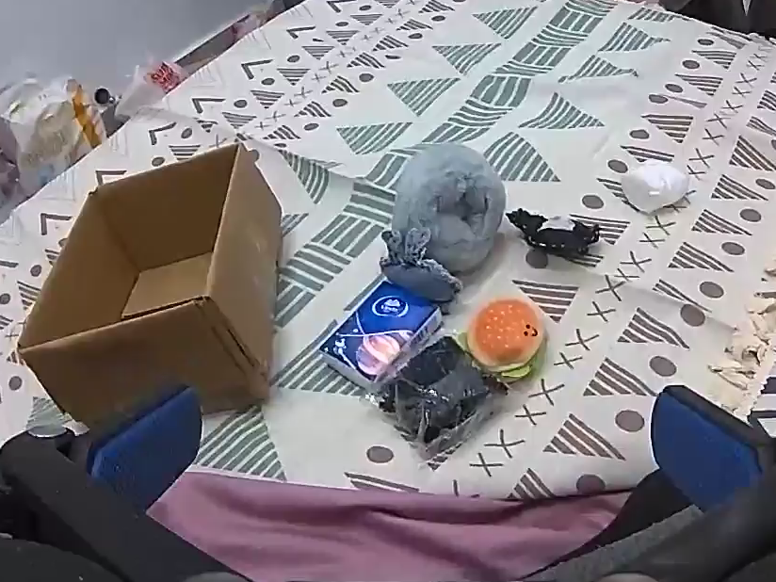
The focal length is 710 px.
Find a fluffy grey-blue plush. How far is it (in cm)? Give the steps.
Pixel: (452, 195)
Edge pixels: (403, 168), (496, 235)
Apparent size = √((496 − 403)² + (235 − 168)²) = 115 px
Actual size ≈ 7.9 cm
Distance from the camera = focal length × actual size / apparent size = 710 × 7.9 / 115 = 48.8 cm
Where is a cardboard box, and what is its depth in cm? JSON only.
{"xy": [180, 271], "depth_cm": 58.4}
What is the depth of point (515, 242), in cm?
51.3
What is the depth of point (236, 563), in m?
0.364
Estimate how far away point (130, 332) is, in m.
0.395
